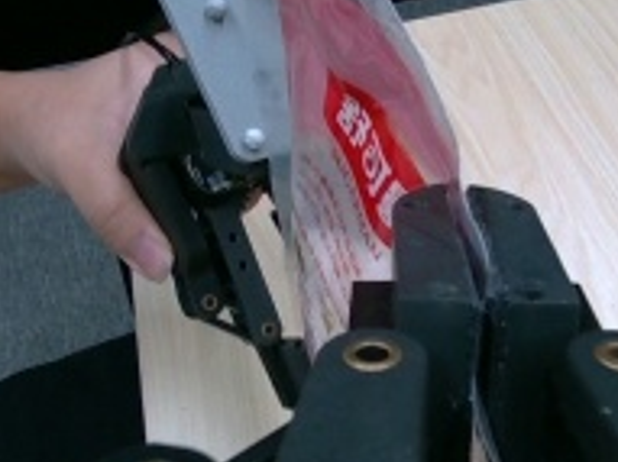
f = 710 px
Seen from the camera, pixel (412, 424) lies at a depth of 6.1 cm.
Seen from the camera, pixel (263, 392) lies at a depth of 36.9 cm.
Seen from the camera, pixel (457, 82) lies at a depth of 49.2 cm.
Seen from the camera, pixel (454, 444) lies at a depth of 8.3 cm.
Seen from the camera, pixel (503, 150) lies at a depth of 44.8 cm.
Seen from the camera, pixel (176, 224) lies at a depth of 23.7 cm.
